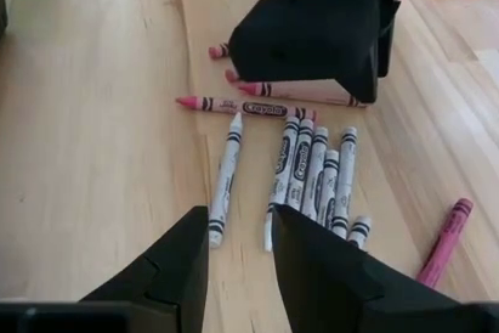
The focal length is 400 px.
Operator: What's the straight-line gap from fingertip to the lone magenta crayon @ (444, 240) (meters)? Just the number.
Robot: 0.158
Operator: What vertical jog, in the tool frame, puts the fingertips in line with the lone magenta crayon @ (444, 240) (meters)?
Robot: 0.063 down
